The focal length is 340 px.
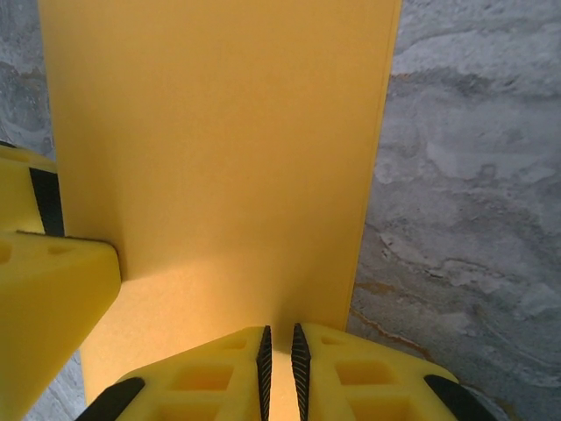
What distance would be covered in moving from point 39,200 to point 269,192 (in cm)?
8.7

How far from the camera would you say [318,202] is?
0.081 metres

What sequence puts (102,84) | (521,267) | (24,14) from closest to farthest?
1. (521,267)
2. (102,84)
3. (24,14)

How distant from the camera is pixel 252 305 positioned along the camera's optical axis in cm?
9.5

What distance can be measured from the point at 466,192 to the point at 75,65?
107 mm

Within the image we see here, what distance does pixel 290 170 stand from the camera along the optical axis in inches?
3.21

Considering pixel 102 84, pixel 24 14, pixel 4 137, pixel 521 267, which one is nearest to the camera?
pixel 521 267

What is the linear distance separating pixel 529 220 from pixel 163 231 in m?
0.088

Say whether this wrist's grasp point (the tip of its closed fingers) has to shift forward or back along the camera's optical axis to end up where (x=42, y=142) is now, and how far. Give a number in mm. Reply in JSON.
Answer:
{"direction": "forward", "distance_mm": 52}

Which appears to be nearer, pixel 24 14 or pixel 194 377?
pixel 194 377

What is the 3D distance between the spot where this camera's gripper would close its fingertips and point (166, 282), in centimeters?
4.0

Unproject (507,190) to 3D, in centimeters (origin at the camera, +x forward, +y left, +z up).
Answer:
(6.3, -4.2, 0.4)

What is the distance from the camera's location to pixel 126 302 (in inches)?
4.42

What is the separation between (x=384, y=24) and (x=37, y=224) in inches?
4.99

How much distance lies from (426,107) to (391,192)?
0.018m

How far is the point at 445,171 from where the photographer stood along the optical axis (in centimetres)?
6.8

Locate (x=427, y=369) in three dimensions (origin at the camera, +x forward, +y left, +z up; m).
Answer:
(0.065, -0.028, -0.030)

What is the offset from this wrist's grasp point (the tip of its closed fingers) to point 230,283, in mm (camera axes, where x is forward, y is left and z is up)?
(2, 15, 15)

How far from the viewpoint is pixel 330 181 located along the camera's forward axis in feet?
0.258

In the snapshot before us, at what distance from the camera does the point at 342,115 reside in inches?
2.92

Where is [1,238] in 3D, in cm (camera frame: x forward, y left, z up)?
(7.1, 5.9, -0.6)

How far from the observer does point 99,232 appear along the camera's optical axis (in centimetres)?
10.8

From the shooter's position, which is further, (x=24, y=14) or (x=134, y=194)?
(x=24, y=14)

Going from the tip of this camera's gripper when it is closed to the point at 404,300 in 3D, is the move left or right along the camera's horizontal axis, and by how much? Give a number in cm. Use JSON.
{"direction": "right", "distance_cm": 2.7}

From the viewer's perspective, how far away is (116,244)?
4.21 inches

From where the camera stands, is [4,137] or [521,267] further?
[4,137]

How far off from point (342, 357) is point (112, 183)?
80 mm
